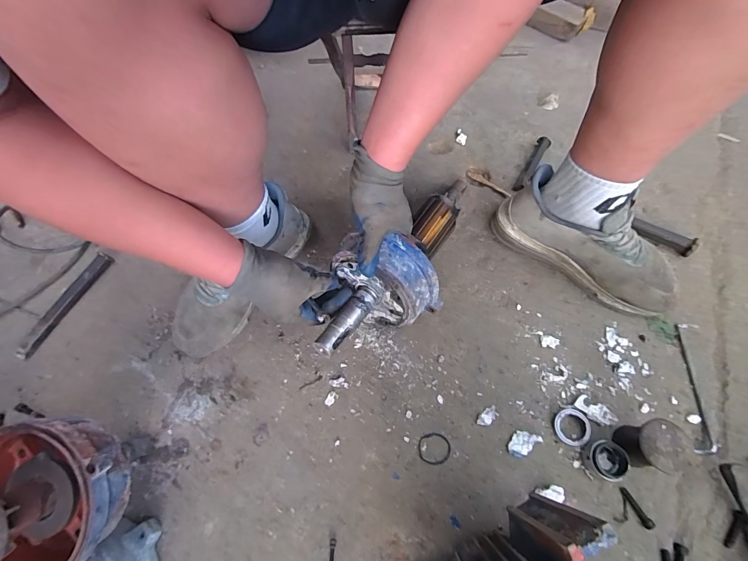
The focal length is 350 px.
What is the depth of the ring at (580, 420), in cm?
46.9
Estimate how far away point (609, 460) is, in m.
0.433
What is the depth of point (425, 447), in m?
0.483
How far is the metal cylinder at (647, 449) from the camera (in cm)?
43.0
